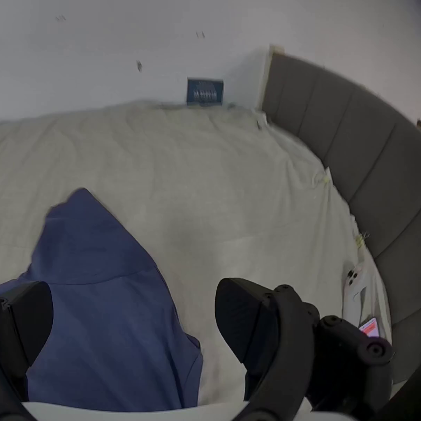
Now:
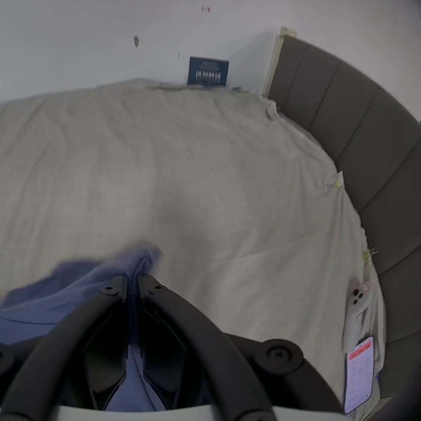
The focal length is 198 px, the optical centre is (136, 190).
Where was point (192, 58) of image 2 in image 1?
[189, 80]
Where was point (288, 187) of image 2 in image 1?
[275, 183]
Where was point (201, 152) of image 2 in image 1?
[195, 157]
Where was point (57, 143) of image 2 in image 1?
[68, 153]
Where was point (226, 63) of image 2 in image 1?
[221, 82]
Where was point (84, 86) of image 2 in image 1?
[92, 107]
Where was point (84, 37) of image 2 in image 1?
[92, 62]
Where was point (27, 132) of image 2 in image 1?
[41, 144]
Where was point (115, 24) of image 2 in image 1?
[119, 50]
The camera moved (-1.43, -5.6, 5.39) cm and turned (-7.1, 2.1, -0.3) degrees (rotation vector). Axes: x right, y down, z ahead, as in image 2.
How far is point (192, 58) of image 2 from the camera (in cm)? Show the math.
In image 1: (189, 80)
Lens distortion: too large to triangulate
Estimated depth: about 68.7 cm
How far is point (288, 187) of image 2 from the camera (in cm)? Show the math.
In image 1: (275, 183)
Lens distortion: too large to triangulate
Estimated depth: about 34.2 cm
